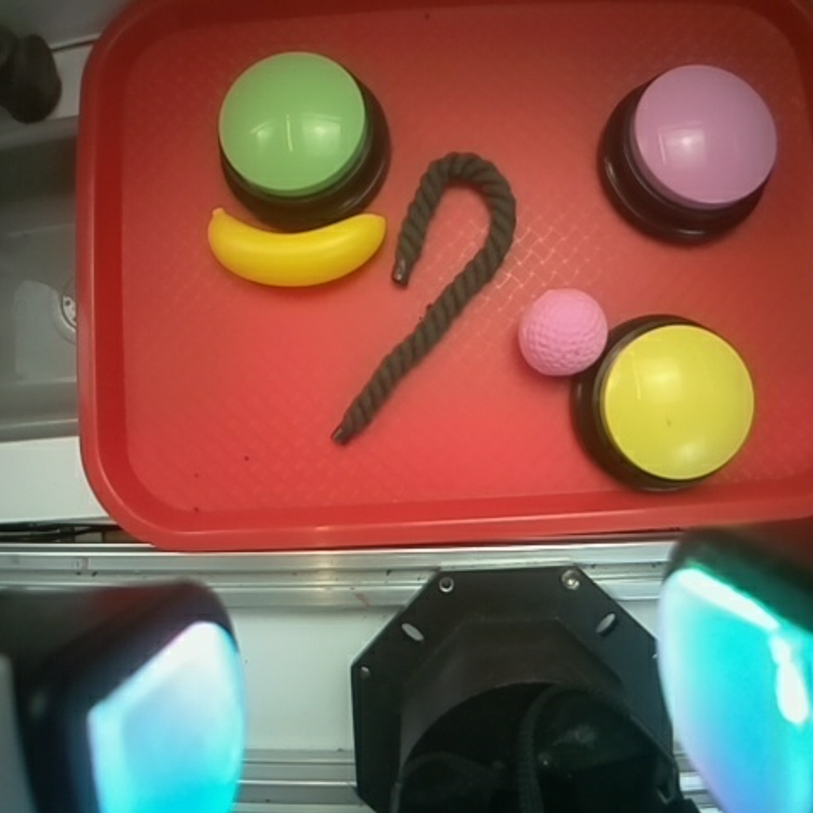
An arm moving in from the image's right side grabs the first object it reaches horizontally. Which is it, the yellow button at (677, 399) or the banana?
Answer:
The yellow button
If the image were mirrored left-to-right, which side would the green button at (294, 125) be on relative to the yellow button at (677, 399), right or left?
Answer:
Right
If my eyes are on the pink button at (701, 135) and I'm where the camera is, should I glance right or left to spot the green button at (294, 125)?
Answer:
Left
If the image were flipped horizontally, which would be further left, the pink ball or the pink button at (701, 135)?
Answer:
The pink button
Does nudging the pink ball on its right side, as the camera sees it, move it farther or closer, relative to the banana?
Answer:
Closer
